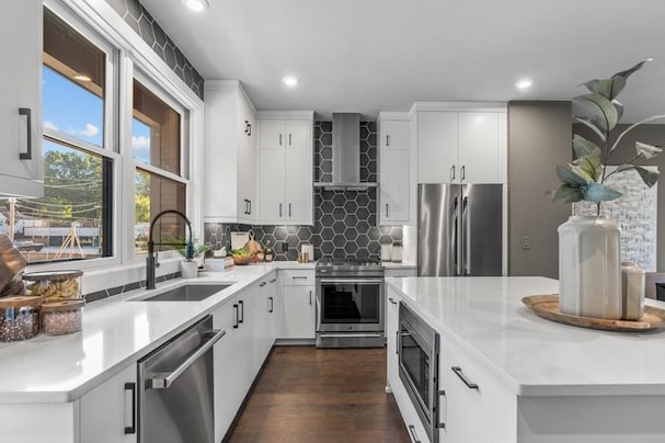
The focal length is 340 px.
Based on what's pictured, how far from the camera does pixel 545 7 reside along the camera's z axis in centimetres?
210

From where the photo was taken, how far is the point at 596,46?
8.43 feet

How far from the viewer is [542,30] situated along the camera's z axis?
235cm

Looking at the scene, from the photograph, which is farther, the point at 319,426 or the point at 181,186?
the point at 181,186

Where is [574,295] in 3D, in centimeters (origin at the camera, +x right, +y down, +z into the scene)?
(81, 25, 114)

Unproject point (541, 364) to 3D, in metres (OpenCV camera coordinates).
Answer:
(0.50, 0.34, 0.81)

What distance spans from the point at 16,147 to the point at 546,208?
419 cm

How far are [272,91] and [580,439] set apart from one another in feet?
11.4

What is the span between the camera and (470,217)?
368cm

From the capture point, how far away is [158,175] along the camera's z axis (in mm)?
2613

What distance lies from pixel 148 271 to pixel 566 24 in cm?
313

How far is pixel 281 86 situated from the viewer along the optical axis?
11.0 ft

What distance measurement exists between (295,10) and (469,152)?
2447 mm

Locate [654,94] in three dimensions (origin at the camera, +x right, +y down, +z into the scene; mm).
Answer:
(3309, -1299, 3481)

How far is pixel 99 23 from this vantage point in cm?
180

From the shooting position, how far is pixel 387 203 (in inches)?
160

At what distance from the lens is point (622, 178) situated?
4488 millimetres

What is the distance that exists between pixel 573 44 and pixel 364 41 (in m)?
1.57

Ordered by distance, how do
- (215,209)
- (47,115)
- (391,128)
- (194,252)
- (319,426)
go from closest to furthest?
(47,115) → (319,426) → (194,252) → (215,209) → (391,128)

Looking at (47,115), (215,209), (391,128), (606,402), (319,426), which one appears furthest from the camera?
(391,128)

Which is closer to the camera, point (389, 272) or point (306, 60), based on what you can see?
point (306, 60)

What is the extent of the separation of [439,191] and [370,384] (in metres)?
2.09
